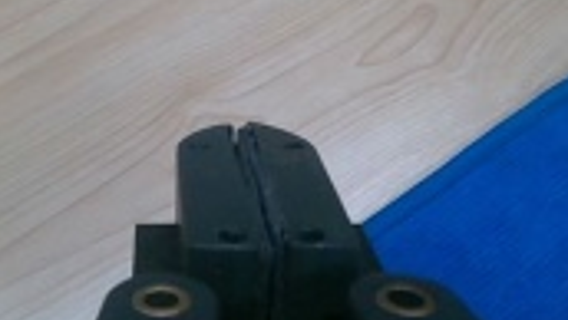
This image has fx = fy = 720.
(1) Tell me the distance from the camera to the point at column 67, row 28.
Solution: 8.5 inches
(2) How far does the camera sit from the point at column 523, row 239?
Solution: 8.4 inches
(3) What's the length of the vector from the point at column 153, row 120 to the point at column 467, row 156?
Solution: 3.6 inches
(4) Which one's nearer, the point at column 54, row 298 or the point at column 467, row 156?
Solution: the point at column 54, row 298
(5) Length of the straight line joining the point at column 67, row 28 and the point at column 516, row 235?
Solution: 5.7 inches
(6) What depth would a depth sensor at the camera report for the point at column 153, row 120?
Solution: 8.2 inches
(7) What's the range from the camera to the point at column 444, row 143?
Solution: 8.8 inches
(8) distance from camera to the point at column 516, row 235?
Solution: 8.4 inches
